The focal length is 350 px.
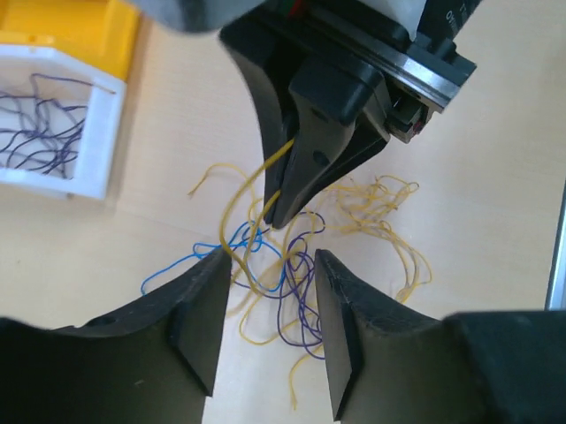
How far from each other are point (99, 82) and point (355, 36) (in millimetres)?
310

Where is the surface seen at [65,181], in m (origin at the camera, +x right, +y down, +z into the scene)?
(-0.192, -0.031, 0.300)

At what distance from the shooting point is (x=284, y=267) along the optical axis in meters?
0.336

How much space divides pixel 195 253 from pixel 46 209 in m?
0.163

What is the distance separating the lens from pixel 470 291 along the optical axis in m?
0.329

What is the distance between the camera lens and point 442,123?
35.6 centimetres

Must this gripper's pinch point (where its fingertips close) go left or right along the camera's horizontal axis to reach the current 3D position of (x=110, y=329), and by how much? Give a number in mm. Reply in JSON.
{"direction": "left", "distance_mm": 28}

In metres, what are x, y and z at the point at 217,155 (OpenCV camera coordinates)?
(-0.070, -0.064, 0.357)

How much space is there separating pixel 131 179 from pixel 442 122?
12.86 inches

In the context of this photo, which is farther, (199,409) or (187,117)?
(187,117)

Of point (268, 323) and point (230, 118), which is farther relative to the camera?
point (230, 118)

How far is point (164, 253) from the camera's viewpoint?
0.341 meters

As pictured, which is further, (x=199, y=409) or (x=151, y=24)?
(x=151, y=24)

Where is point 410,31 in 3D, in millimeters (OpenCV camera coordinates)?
(32, -48, 89)

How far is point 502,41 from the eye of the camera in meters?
0.370

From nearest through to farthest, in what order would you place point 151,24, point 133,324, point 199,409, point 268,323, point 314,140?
point 133,324 < point 199,409 < point 314,140 < point 268,323 < point 151,24

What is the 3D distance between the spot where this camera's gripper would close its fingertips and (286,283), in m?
0.190

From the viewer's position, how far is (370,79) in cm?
9.1

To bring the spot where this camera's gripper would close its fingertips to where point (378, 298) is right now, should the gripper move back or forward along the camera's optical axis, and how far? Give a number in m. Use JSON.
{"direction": "back", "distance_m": 0.059}

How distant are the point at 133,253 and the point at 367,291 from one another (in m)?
0.302

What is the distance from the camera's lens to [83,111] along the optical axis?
0.360 meters

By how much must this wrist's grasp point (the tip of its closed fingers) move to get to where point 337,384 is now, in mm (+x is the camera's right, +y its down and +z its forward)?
(21, 31, -52)

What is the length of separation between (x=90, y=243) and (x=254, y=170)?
0.179m

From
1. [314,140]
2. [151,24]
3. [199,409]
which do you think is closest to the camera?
[199,409]

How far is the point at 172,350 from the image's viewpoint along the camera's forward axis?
3.06 inches

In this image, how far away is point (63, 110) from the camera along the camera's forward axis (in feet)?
1.188

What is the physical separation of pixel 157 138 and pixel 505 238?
36.5 centimetres
